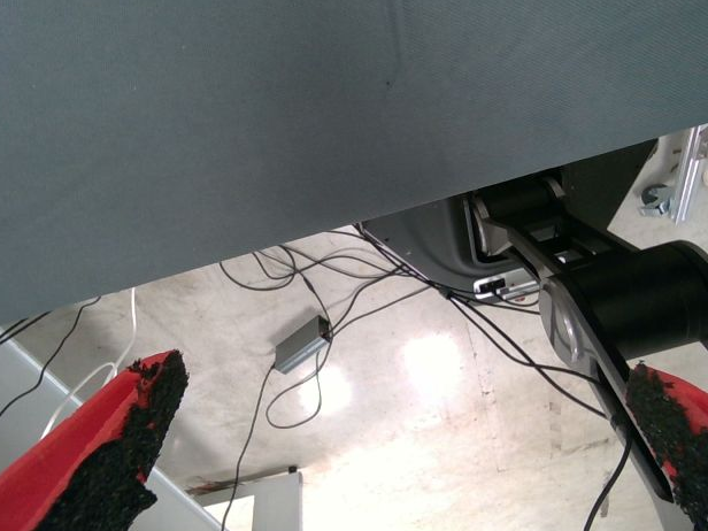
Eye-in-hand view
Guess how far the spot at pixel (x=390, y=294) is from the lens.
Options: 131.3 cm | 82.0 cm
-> 131.3 cm
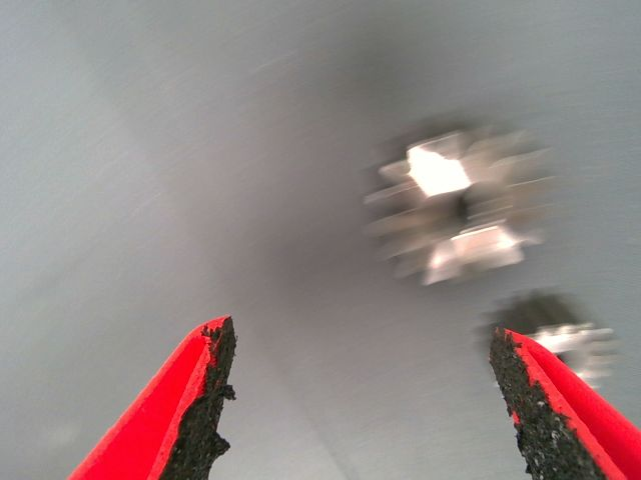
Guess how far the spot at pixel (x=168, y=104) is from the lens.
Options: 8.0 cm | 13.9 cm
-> 13.9 cm
